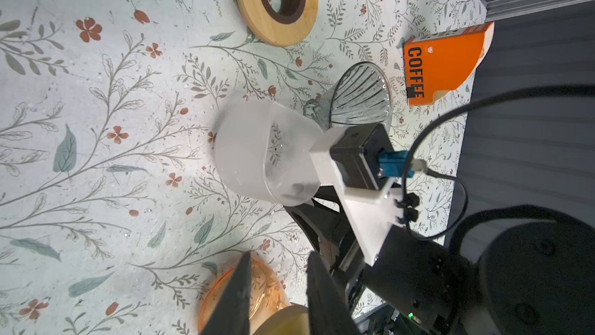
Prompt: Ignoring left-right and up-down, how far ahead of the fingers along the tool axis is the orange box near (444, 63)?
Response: ~33.0 cm

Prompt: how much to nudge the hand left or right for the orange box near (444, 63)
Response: Right: 28.2 cm

